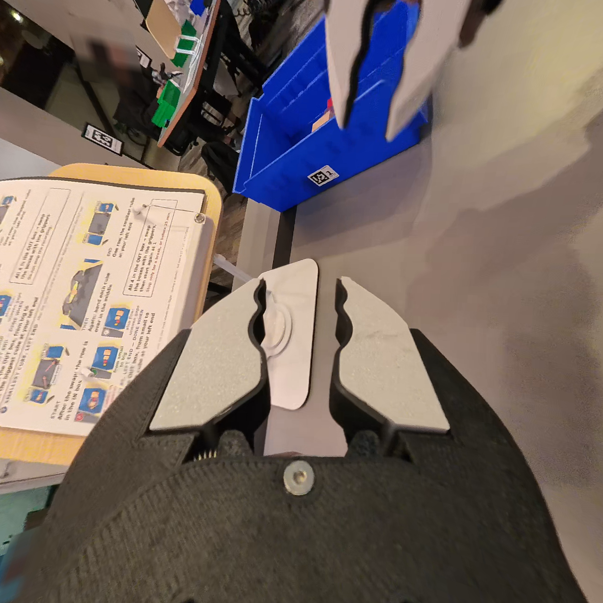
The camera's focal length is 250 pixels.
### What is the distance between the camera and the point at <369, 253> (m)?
0.329 m

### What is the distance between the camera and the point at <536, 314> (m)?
0.202 m

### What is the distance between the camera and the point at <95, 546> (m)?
0.041 m

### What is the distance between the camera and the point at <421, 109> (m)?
0.277 m

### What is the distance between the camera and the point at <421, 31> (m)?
0.136 m

